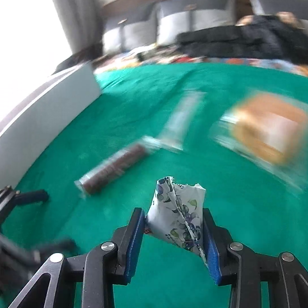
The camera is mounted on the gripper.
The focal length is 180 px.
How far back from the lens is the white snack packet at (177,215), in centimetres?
9.9 cm.
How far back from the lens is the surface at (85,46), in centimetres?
149.4 cm.
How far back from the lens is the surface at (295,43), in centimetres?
45.3 cm.
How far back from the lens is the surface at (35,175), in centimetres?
28.0 cm.
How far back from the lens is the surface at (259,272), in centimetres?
5.3 cm.
